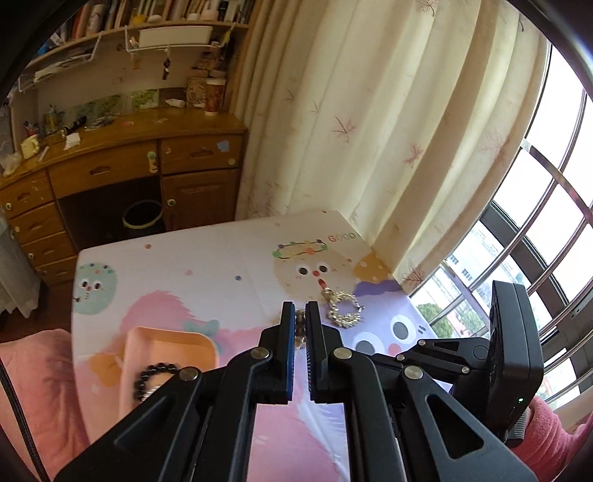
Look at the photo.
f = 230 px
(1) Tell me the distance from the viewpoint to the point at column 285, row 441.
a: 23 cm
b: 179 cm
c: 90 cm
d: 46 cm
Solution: a
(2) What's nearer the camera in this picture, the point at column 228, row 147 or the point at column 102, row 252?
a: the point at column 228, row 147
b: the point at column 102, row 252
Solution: b
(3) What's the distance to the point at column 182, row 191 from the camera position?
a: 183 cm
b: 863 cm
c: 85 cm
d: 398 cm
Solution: c
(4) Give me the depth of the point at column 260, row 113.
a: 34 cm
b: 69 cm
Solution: b
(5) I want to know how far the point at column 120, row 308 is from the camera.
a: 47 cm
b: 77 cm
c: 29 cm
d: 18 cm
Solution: c
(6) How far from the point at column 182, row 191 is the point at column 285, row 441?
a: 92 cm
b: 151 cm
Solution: a
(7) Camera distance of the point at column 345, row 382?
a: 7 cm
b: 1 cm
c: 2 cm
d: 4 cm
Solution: a
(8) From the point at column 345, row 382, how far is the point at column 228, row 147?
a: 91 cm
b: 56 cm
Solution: a
